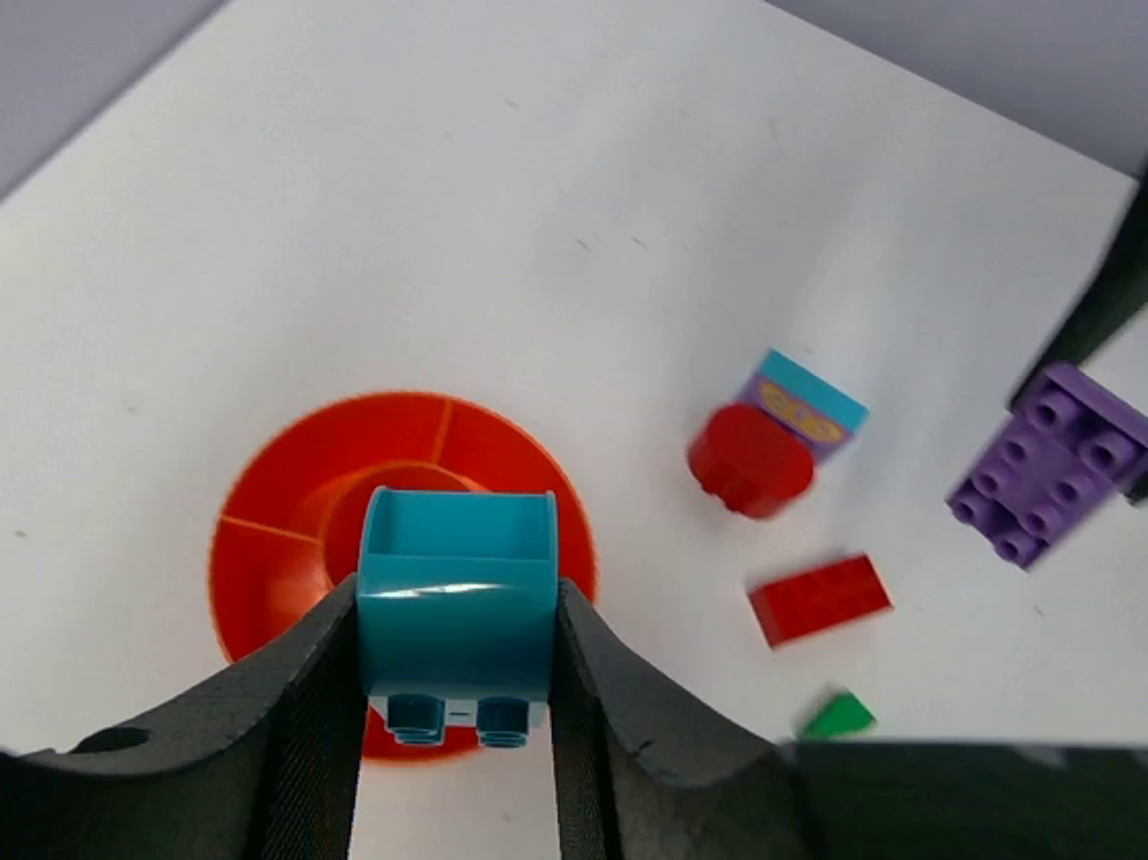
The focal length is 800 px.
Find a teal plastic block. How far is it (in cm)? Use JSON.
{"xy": [456, 583], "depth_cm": 12.6}
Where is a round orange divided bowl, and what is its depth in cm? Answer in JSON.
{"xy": [280, 540], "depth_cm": 30.6}
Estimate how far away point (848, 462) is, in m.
0.454
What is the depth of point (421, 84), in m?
0.525
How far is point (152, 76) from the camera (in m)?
0.500
